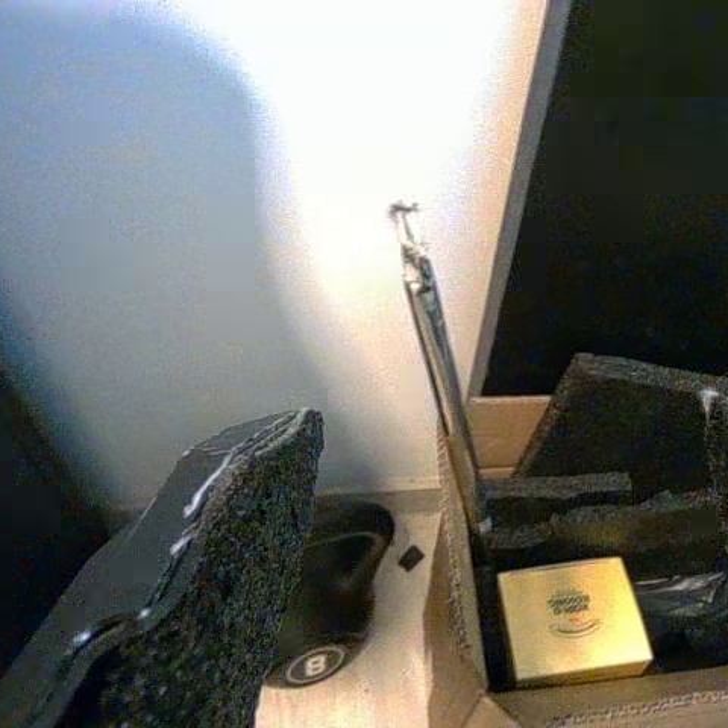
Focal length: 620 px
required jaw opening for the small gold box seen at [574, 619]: 0.095 meters
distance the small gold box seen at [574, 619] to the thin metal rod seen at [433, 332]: 0.221 meters
